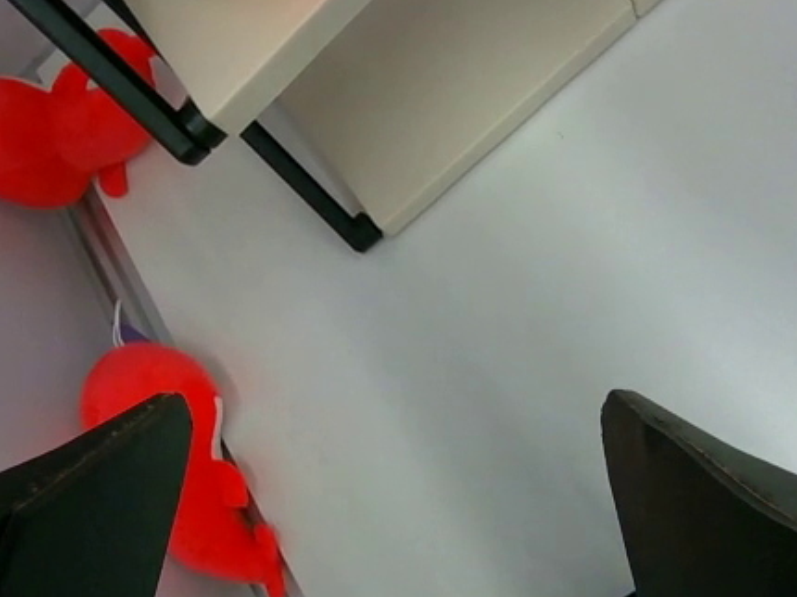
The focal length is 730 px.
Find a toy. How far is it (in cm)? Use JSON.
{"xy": [30, 141], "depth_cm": 61.3}
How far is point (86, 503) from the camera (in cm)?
10.1
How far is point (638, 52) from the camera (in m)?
0.49
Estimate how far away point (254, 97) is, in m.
0.34
